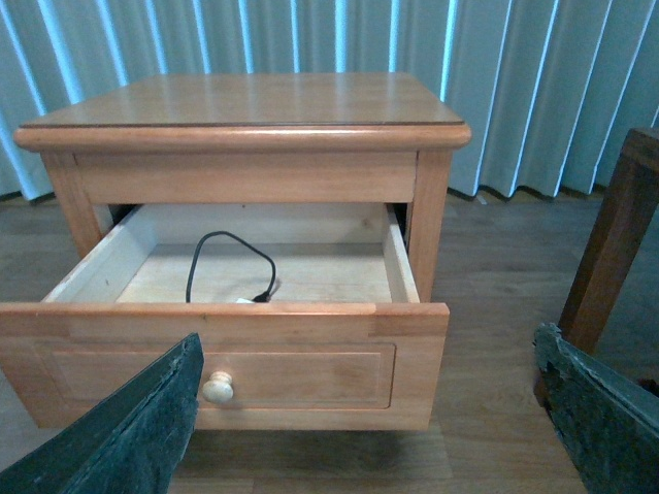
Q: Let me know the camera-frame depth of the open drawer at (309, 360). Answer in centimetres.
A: about 33.2 centimetres
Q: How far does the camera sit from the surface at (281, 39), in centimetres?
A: about 125.2 centimetres
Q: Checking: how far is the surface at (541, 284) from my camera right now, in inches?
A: about 39.0 inches
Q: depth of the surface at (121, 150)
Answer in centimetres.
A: about 43.2 centimetres
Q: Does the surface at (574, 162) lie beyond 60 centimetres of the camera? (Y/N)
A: Y
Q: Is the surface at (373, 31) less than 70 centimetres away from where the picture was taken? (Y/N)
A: N
